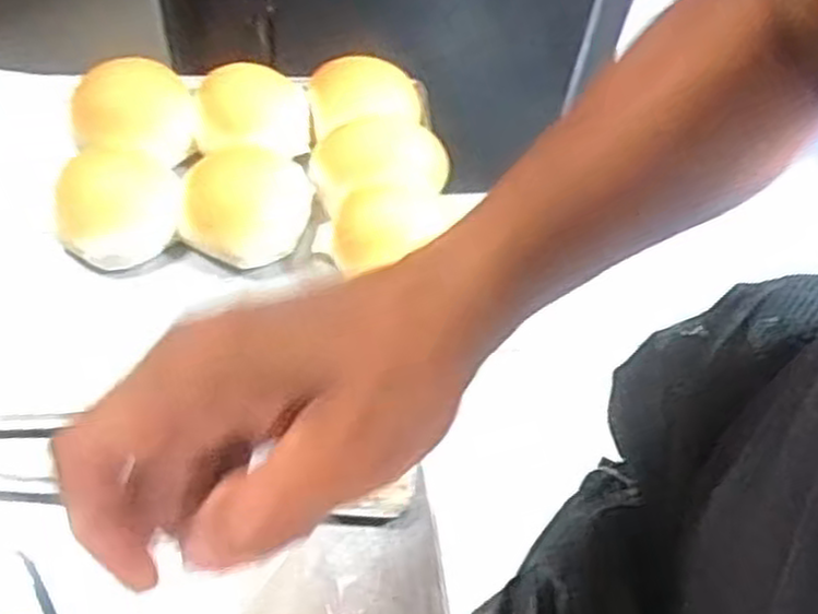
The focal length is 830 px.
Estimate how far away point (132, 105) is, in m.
0.613
